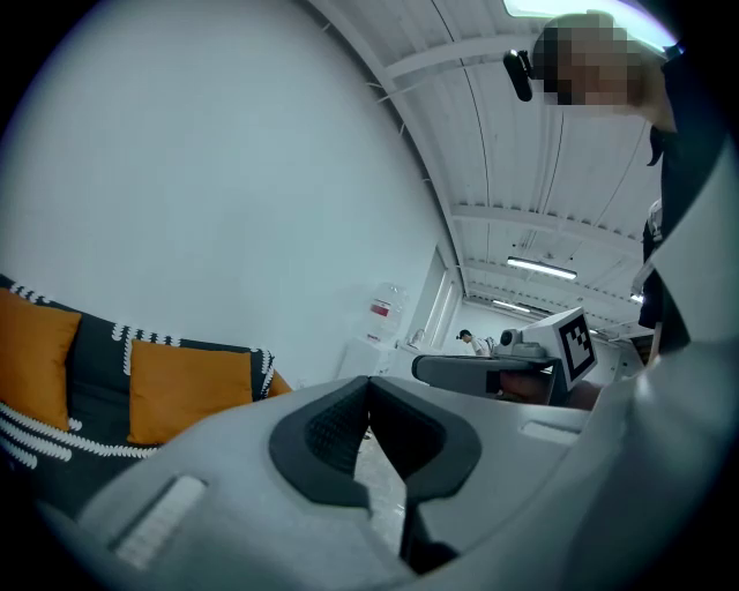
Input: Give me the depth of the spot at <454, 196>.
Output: ~216.8 centimetres
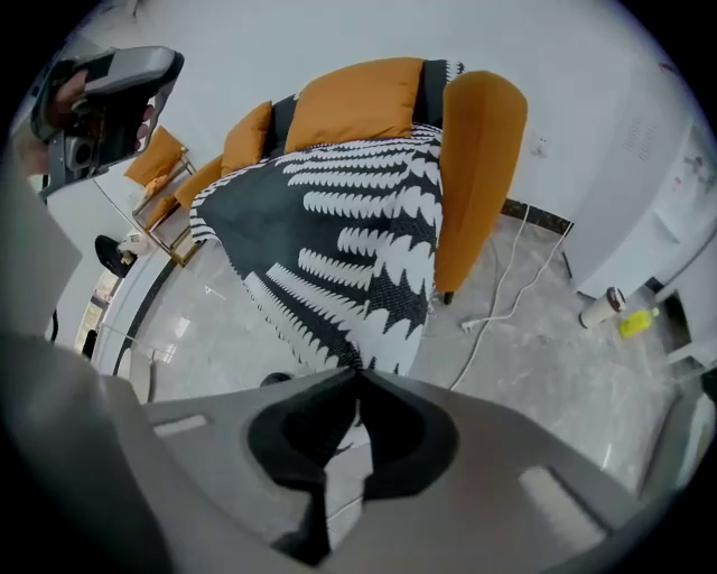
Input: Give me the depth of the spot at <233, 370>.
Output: ~49.0 centimetres
